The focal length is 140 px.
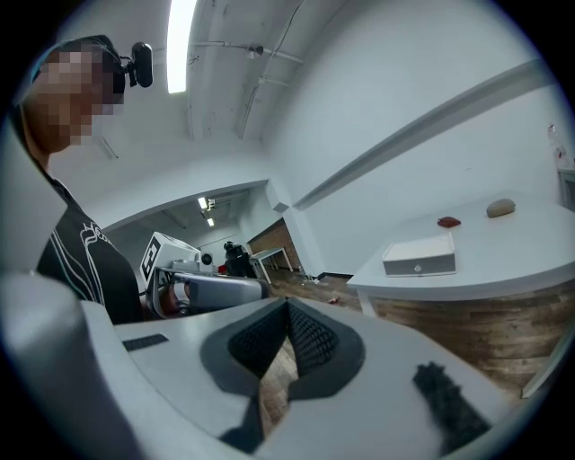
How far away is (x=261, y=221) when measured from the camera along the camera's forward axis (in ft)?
12.340

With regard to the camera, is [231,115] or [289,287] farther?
[289,287]

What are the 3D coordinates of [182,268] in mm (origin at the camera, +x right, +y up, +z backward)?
(-134, -50, -143)

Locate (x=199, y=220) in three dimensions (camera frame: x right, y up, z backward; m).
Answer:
(-3.739, 0.337, -5.077)

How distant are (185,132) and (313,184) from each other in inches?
92.33

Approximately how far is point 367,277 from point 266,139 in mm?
2611

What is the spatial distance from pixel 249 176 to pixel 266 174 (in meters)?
0.306

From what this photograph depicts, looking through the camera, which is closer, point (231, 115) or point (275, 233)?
point (231, 115)

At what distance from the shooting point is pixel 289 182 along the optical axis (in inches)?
83.24

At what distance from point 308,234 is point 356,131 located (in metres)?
1.640

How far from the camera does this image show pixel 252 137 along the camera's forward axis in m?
2.237

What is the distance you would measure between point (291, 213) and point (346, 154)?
4.250ft

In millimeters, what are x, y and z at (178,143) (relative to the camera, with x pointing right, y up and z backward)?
(-1811, 1405, -1647)

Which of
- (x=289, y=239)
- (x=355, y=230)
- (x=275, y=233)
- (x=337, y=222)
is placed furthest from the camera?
(x=275, y=233)

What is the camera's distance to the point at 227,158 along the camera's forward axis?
6.558 feet

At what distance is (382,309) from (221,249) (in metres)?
5.561

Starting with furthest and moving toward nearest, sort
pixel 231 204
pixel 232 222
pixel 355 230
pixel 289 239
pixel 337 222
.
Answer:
pixel 232 222 > pixel 231 204 > pixel 289 239 > pixel 337 222 > pixel 355 230

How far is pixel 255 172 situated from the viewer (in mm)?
2177

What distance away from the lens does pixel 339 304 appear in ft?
4.801

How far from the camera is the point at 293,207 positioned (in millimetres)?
2288

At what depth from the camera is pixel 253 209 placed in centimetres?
397.5

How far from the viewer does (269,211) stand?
3.232 meters

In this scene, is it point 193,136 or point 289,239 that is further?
point 289,239
